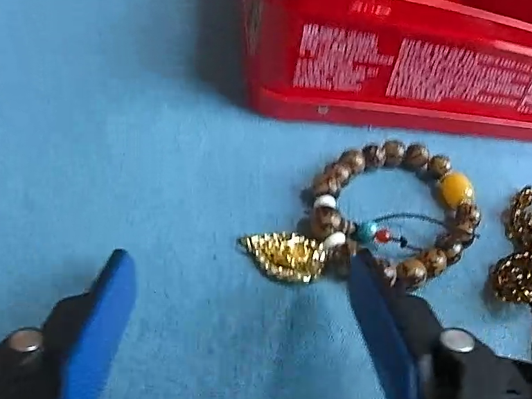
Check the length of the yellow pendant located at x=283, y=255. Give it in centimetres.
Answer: End to end, the yellow pendant located at x=283, y=255 spans about 2.6 centimetres.
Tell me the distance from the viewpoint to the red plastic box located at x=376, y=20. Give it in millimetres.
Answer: Seen from the camera, the red plastic box located at x=376, y=20 lies at a depth of 156 millimetres.
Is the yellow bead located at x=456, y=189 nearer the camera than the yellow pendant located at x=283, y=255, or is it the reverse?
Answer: Between the yellow bead located at x=456, y=189 and the yellow pendant located at x=283, y=255, the one more in the foreground is the yellow pendant.
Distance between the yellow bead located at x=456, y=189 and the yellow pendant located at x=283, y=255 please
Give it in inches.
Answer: Measured in 3D, the distance from the yellow bead located at x=456, y=189 to the yellow pendant located at x=283, y=255 is 3.2 inches.
